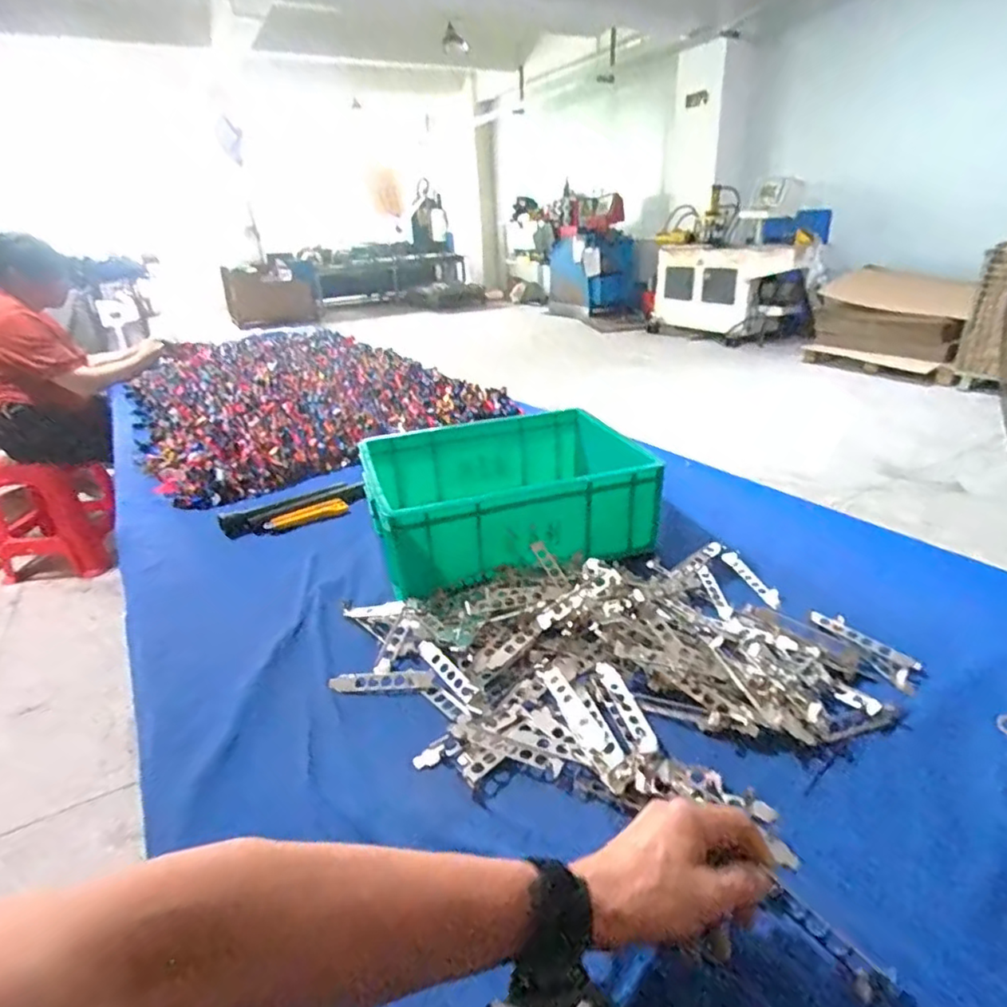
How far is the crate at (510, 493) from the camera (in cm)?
94.8
